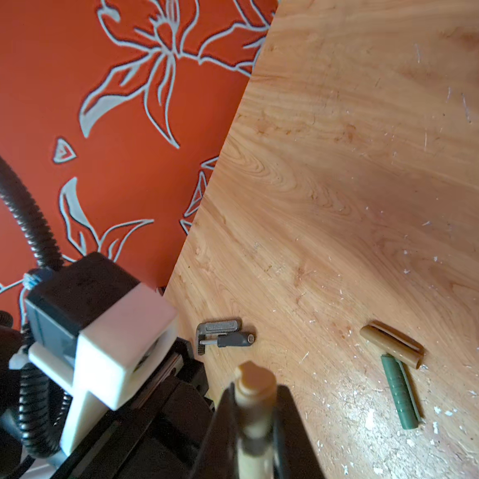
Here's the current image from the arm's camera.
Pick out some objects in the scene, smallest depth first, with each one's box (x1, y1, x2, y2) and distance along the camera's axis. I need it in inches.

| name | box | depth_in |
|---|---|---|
| brown cylinder | [360, 325, 423, 369] | 9.9 |
| green cylinder | [381, 354, 419, 429] | 10.2 |

